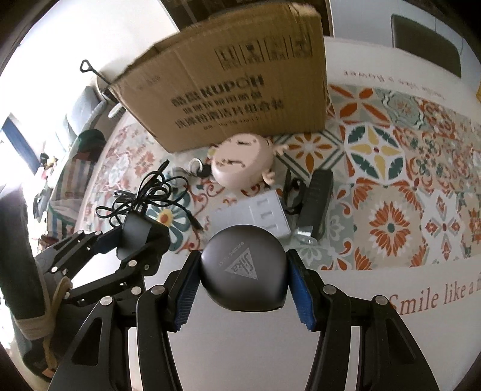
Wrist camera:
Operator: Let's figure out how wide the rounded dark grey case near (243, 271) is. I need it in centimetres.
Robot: About 5.0cm.
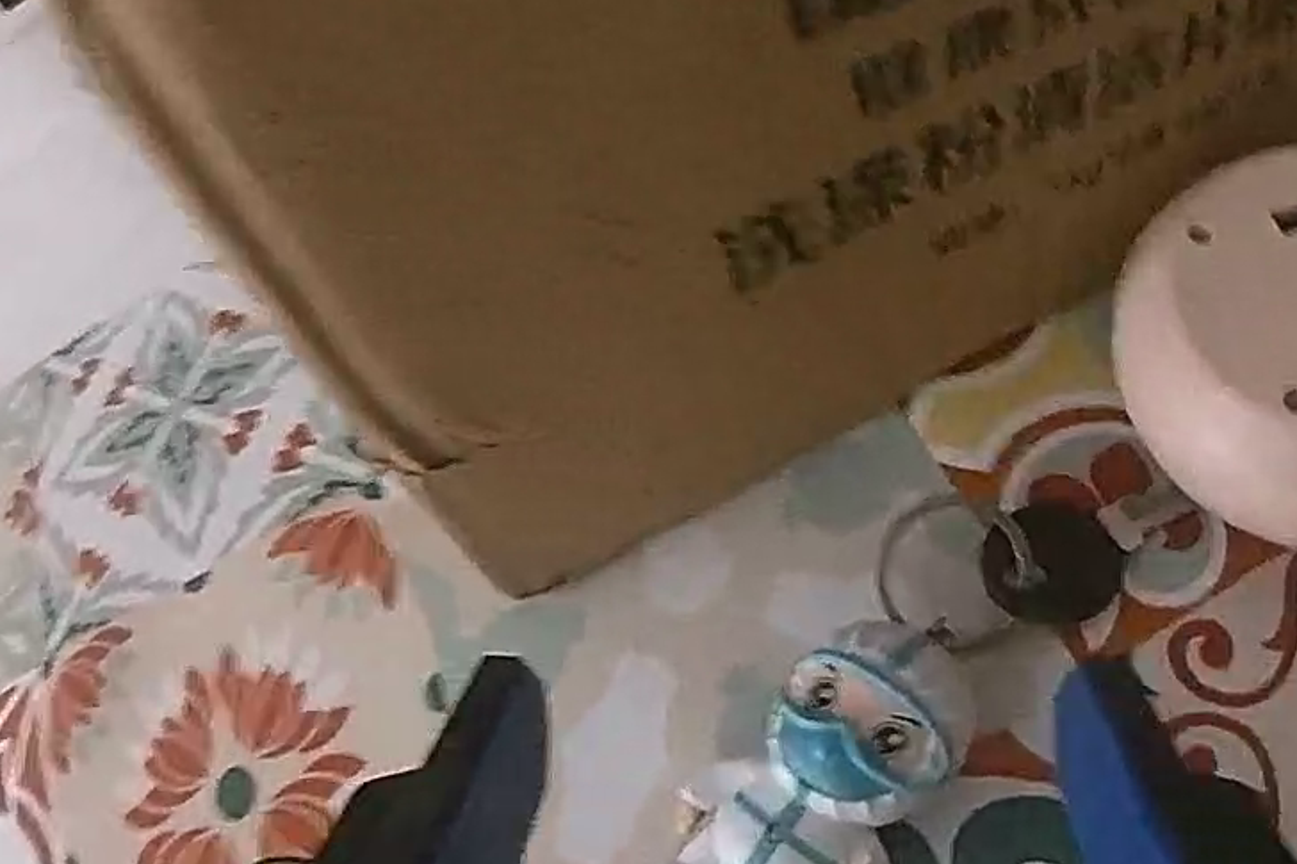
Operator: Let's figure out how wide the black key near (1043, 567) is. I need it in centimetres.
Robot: About 2.3cm.
